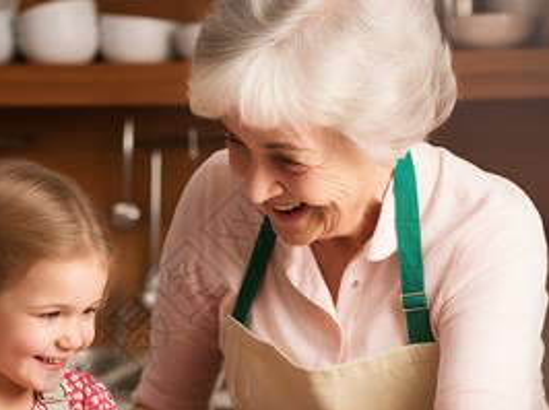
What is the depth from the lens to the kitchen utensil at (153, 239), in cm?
275.2
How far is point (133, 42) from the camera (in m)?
2.51
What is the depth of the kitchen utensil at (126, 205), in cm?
273.8
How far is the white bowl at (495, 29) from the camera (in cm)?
230.3
